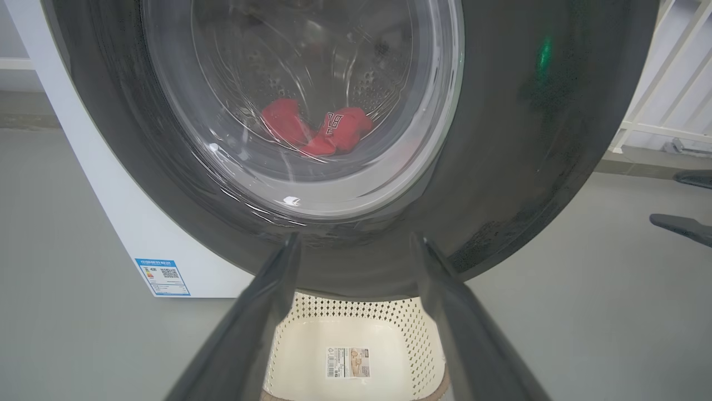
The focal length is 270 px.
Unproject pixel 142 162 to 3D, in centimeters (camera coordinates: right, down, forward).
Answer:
(-25.8, -4.2, 32.2)

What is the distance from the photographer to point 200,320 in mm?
532

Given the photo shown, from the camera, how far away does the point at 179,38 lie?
30.4cm

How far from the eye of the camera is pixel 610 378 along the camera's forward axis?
0.511m

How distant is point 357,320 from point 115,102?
52.2 centimetres

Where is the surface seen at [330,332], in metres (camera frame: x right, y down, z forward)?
(-0.048, 0.269, 0.534)

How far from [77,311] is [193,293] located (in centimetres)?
23.5

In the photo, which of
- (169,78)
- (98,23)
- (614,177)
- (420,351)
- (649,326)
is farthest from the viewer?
(614,177)

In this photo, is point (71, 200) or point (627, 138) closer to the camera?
point (71, 200)

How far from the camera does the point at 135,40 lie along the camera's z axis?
0.275 m

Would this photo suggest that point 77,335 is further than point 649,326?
No

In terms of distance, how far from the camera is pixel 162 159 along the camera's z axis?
327mm

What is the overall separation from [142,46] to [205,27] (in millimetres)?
75

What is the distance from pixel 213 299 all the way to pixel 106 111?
427 mm

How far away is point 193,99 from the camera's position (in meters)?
0.343

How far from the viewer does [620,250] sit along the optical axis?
0.827 m

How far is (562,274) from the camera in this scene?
0.725 metres
